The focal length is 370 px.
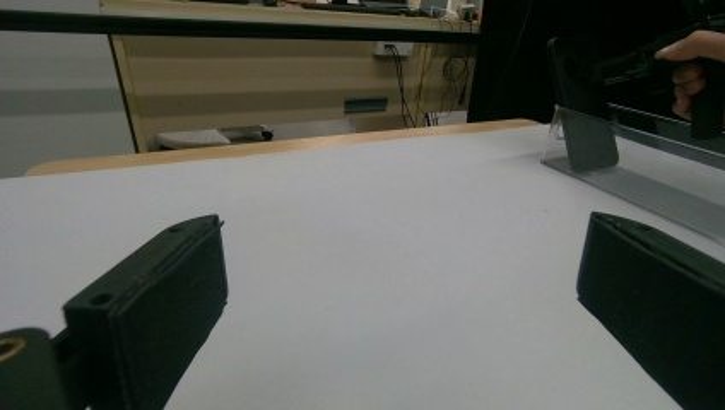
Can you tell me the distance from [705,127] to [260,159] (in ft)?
1.557

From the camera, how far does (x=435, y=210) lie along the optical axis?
13.63 inches

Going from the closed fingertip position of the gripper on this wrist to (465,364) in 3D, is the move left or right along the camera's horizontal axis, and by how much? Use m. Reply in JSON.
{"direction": "right", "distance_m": 0.045}

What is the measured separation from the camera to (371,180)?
1.306 ft

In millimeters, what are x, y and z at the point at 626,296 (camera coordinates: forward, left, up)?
(77, -55, -19)

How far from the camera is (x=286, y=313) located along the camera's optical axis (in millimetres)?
221

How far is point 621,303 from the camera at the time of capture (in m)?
0.078

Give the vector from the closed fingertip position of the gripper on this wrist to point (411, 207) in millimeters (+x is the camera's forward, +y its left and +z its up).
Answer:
(236, -36, 5)

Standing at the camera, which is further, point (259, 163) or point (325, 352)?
point (259, 163)

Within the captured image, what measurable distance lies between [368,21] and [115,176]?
131.6 centimetres

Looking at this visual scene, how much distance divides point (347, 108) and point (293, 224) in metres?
1.390

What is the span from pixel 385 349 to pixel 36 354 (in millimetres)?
173

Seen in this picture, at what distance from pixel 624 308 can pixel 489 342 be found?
14.7 cm

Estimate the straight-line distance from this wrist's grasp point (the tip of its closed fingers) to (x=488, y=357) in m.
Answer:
0.131

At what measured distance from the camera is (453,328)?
219 millimetres

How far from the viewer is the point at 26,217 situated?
0.953ft

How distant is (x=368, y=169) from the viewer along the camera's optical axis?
1.385 feet

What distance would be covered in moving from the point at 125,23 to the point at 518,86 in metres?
1.243

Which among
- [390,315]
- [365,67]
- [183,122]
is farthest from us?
[365,67]

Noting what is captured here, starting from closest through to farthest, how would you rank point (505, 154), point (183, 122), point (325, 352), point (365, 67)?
point (325, 352) → point (505, 154) → point (183, 122) → point (365, 67)

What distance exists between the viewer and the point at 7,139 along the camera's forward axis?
111.9cm

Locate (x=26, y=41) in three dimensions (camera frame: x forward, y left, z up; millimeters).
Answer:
(1041, 949, 461)

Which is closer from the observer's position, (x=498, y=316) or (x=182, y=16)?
(x=498, y=316)

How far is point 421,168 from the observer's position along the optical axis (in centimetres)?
43.6

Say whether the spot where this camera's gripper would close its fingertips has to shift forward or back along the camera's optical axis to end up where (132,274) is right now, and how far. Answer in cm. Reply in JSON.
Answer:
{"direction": "back", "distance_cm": 4.9}

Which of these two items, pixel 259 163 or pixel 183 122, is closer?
pixel 259 163

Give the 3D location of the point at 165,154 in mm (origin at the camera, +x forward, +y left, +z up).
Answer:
(466, 250, 64)
